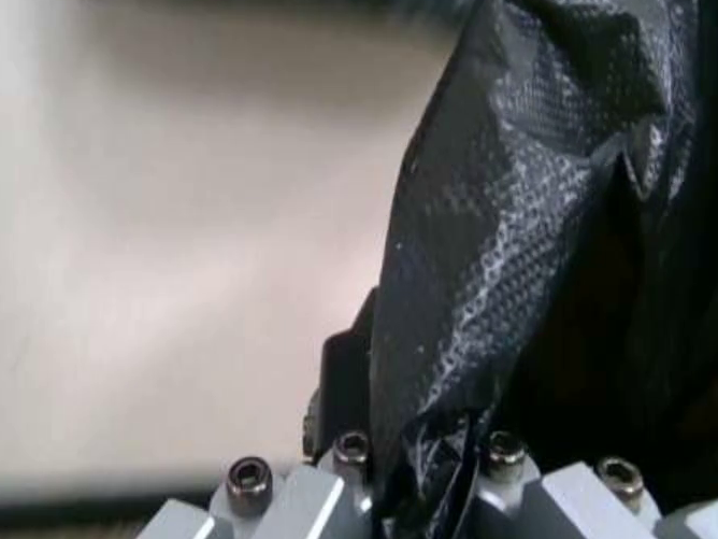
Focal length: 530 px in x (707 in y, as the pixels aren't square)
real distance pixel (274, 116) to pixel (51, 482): 32.9 cm
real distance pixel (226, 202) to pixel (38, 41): 14.8 cm
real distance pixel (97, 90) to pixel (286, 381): 24.8 cm
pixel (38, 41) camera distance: 34.2 cm
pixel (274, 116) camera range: 40.6 cm
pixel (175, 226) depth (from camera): 41.5 cm
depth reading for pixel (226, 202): 42.0 cm
